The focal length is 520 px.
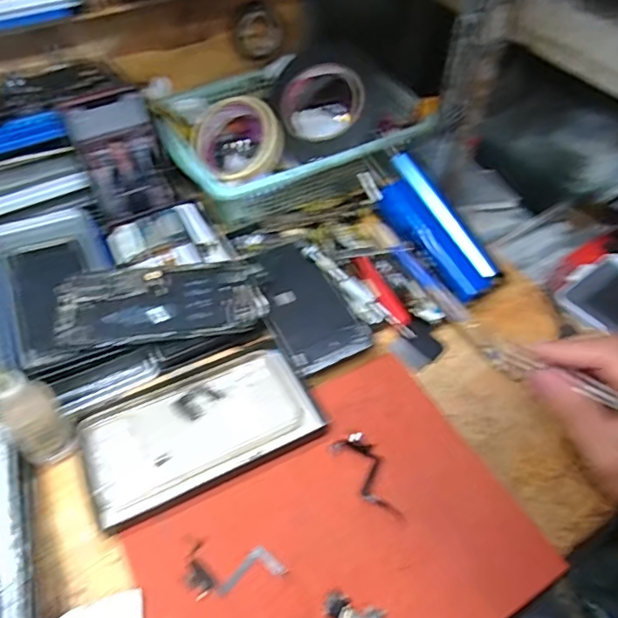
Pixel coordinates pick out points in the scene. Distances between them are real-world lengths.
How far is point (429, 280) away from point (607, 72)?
203 mm

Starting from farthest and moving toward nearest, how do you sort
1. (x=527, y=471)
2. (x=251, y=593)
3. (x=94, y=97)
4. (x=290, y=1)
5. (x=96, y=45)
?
1. (x=290, y=1)
2. (x=96, y=45)
3. (x=94, y=97)
4. (x=527, y=471)
5. (x=251, y=593)

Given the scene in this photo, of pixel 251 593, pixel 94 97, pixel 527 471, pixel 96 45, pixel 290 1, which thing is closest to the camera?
pixel 251 593

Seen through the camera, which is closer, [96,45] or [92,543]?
[92,543]

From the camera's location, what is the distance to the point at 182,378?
435 millimetres

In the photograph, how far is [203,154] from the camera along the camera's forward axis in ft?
1.83

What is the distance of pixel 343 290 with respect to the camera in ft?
1.54

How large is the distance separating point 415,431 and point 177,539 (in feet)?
0.62

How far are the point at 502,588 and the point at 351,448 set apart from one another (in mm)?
133

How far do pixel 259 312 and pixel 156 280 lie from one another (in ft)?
0.31

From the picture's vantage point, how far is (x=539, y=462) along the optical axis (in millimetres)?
390

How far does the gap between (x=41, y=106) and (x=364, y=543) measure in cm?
43.9

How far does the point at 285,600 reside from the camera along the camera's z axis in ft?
1.09

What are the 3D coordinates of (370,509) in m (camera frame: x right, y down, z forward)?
(0.043, 0.139, 0.359)

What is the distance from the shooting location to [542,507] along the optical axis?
14.71 inches

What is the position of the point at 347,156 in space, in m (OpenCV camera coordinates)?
(0.039, -0.153, 0.518)

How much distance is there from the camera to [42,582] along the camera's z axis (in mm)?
339

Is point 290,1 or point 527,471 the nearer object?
point 527,471

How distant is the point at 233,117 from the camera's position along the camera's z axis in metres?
0.57

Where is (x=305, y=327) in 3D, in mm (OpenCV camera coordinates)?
(-3, 16, 449)

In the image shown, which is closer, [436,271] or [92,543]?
[92,543]

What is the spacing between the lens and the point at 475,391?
0.43 meters

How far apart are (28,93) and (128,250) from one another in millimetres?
153
